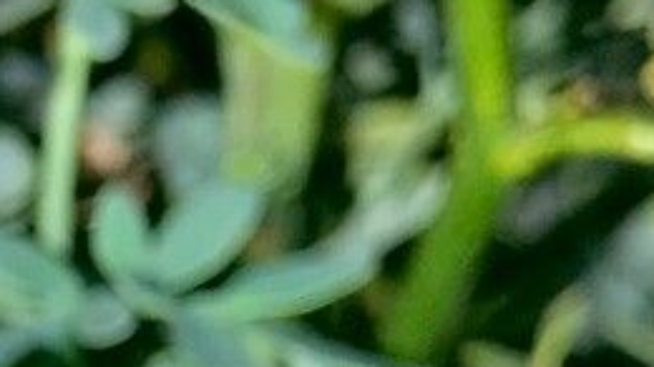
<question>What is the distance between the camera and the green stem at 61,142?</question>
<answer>About 24.1 centimetres.</answer>
